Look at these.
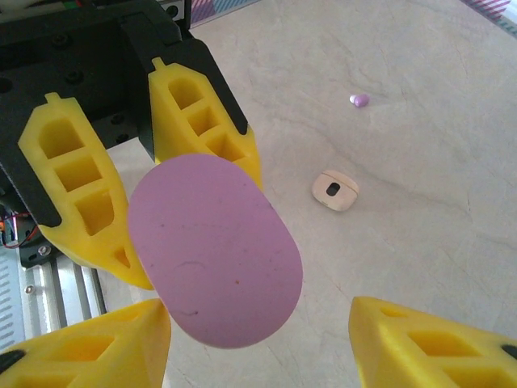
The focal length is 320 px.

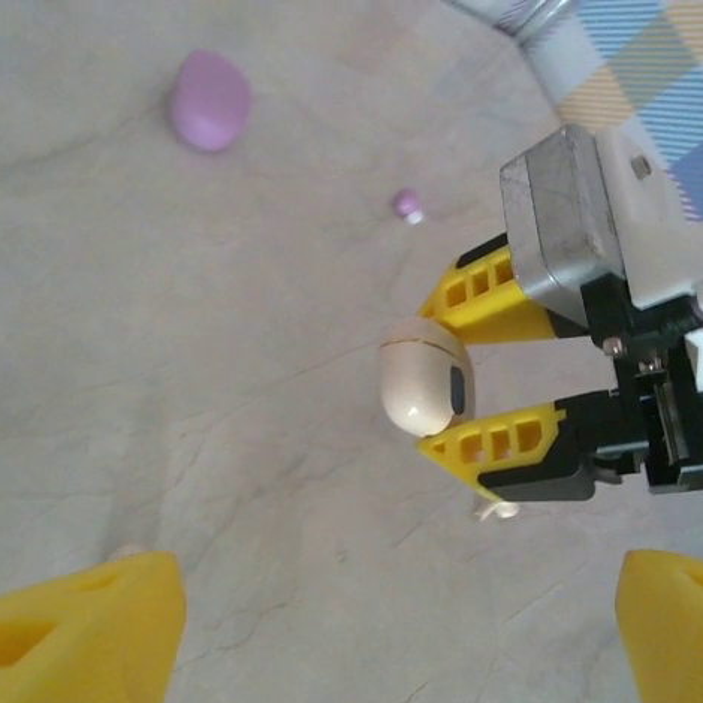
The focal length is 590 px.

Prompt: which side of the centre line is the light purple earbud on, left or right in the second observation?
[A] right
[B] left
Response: [B] left

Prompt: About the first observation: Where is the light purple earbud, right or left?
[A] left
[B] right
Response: [B] right

